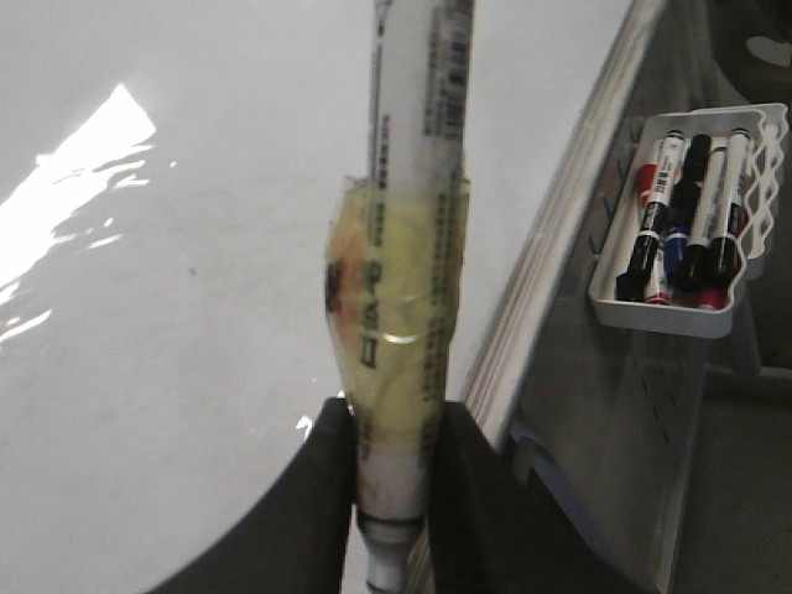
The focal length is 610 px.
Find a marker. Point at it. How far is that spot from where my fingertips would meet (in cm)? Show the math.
Where the fingertips would meet: at (394, 445), depth ≈ 11.6 cm
Marker: at (394, 250), depth ≈ 8.4 cm
Ahead = object depth − fingertip depth = 8.4 − 11.6 = -3.2 cm
Right of the fingertips ≈ 0.0 cm
Down from the fingertips ≈ -3.6 cm
Total distance = √(ahead² + right² + down²) = √((-3.2)² + 0.0² + (-3.6)²) = 4.8 cm
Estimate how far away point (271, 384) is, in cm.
19.1
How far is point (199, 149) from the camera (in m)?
0.215
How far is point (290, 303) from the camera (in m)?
0.204
